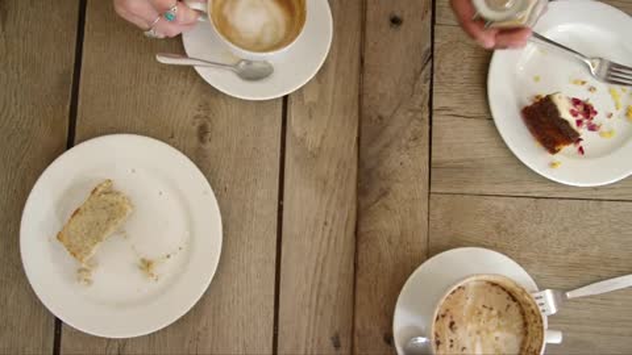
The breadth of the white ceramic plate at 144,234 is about 0.21 metres.
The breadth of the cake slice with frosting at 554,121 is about 0.06 metres.
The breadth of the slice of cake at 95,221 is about 0.04 metres.
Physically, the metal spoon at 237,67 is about 0.13 metres in length.
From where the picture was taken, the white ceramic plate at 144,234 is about 0.97 metres away.
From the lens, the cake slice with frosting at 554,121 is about 0.99 metres away.
